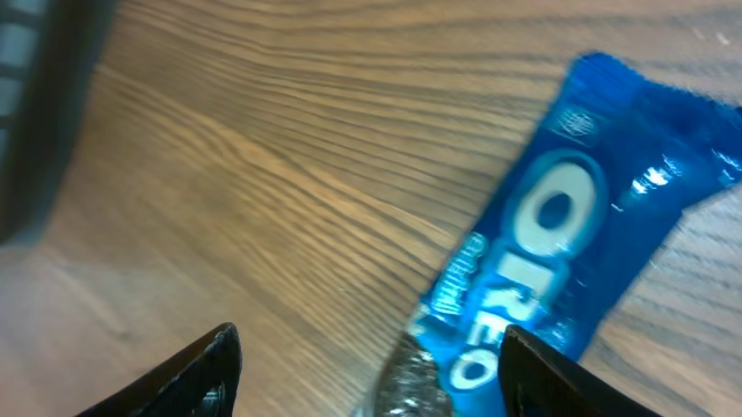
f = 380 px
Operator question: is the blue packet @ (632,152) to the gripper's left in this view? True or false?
false

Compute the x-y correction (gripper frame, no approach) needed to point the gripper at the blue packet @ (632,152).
right: 9 cm; up: 4 cm

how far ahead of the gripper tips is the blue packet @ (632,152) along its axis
approx. 5 cm

